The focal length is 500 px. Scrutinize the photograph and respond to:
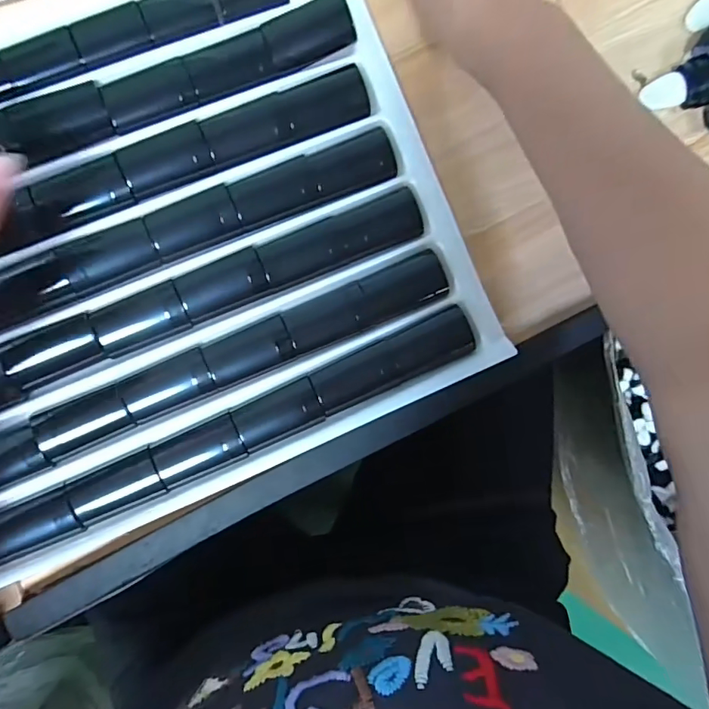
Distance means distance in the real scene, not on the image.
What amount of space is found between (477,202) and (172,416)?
271mm

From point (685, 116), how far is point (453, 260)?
222mm

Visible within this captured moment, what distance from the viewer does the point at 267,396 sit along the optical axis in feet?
1.091

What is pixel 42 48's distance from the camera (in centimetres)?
33.9

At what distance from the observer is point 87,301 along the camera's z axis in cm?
31.9

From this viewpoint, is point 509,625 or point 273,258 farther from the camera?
point 273,258

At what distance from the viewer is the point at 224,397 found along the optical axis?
0.329m

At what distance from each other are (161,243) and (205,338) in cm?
6.8

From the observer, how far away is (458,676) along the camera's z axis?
8.65 inches

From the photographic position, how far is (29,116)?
1.052ft

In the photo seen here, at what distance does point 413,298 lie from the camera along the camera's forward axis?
35.9cm

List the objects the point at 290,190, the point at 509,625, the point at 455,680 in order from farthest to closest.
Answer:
the point at 290,190, the point at 509,625, the point at 455,680

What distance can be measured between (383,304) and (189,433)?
0.518ft

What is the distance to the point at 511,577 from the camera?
444mm

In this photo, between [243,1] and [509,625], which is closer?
[509,625]

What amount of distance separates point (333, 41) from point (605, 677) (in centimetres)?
40.1

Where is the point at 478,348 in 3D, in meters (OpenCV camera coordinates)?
(0.085, -0.001, 0.356)

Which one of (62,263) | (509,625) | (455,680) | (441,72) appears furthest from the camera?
(441,72)

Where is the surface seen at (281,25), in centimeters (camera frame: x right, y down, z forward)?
(-5.0, -21.4, 35.7)

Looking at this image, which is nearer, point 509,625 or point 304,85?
point 509,625

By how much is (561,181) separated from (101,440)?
322mm

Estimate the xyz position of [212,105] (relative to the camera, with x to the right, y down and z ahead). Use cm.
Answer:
(-9.6, -16.2, 35.0)

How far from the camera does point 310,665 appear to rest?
25.5cm
